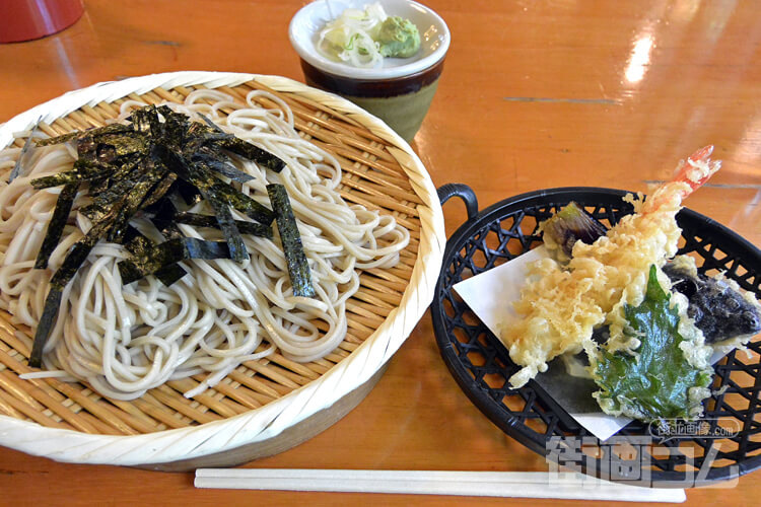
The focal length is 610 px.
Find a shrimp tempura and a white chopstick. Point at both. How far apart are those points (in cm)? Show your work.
Shrimp tempura: pixel (601, 278), depth: about 27.5 cm
White chopstick: pixel (438, 485), depth: about 25.3 cm
Gap across the image: about 11.4 cm
Depth gap = 27.5 - 25.3 = 2.2 cm
Straight-line distance = sqrt(gap across the image^2 + depth gap^2) = sqrt(11.4^2 + 2.2^2) = 11.6 cm
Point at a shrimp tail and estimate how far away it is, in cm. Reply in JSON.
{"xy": [684, 182], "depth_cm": 29.3}
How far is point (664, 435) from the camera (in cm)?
25.2
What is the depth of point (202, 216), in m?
0.258
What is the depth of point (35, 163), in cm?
29.1
